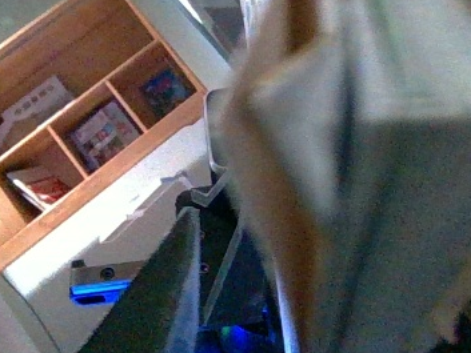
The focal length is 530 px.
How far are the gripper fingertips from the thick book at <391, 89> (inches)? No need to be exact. 2
